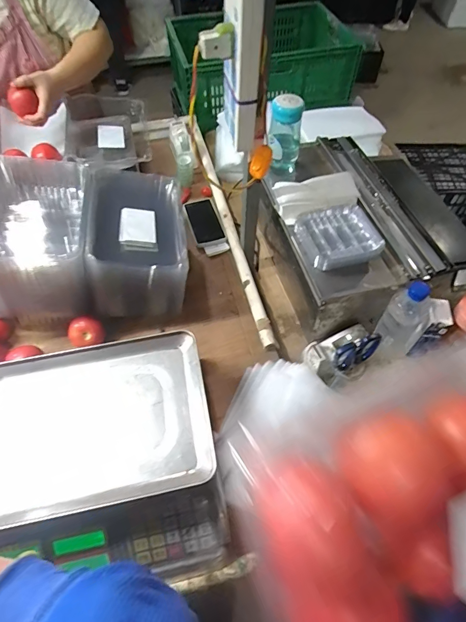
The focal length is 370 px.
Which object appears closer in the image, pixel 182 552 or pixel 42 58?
pixel 182 552

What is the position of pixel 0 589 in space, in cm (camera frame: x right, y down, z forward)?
(-15.7, 18.8, 25.0)

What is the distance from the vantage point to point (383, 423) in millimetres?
221

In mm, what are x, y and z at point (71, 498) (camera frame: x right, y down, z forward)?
(-208, 242, 478)

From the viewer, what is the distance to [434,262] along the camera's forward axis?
0.72m

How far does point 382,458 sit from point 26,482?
0.48m

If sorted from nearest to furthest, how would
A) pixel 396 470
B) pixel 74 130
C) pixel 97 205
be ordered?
pixel 396 470 → pixel 97 205 → pixel 74 130

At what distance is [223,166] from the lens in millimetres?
1099

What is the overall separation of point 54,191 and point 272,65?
784 millimetres

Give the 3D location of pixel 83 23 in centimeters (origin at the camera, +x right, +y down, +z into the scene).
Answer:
(-35.4, -67.8, 87.5)

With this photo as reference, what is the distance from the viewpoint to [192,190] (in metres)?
1.00

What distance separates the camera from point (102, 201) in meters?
0.78

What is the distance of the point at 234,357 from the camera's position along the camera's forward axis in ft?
2.39

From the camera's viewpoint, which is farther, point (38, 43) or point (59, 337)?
point (38, 43)

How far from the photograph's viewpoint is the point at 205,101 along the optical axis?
1191 mm

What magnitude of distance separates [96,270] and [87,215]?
0.18 metres

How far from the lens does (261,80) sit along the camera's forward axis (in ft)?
1.80

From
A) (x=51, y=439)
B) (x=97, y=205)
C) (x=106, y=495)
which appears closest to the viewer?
(x=106, y=495)

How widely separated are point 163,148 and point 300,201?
604 mm

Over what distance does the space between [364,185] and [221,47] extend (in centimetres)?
49.1

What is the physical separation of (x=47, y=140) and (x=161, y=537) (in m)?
0.94

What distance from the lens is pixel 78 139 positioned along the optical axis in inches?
41.05

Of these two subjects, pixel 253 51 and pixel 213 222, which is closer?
pixel 253 51
